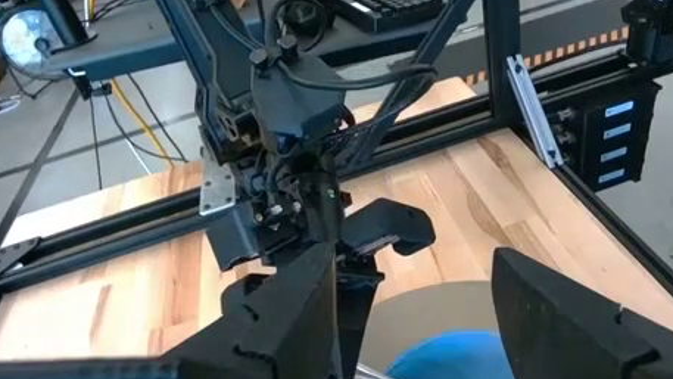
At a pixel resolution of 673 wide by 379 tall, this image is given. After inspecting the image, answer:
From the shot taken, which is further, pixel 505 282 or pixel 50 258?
pixel 50 258

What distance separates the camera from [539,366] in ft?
0.259

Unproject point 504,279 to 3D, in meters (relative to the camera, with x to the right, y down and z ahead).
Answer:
(0.034, 0.018, 0.094)

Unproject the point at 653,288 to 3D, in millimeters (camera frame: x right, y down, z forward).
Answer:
(295, 92, 421)

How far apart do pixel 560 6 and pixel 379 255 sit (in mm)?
2770

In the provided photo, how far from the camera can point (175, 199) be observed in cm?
70.3

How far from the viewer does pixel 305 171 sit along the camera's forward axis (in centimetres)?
36.4

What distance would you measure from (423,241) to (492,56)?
0.374m

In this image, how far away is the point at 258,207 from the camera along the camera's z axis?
320 millimetres

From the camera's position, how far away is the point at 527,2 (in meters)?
2.845

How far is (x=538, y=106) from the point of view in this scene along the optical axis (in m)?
0.589

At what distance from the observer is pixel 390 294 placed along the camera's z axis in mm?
499

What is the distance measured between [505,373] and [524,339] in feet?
1.042

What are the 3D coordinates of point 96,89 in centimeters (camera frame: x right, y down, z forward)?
(-49.4, -20.8, 102.0)

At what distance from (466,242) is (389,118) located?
19.1cm

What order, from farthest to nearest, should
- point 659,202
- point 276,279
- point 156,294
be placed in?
point 659,202 > point 156,294 > point 276,279

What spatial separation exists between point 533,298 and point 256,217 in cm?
24.9

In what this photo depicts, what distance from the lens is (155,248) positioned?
0.658 metres

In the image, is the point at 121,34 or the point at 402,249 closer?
the point at 402,249

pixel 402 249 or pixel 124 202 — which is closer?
pixel 402 249

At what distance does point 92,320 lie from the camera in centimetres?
58.4

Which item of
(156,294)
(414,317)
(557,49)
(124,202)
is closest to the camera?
(414,317)

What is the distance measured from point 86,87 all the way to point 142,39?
0.608 feet
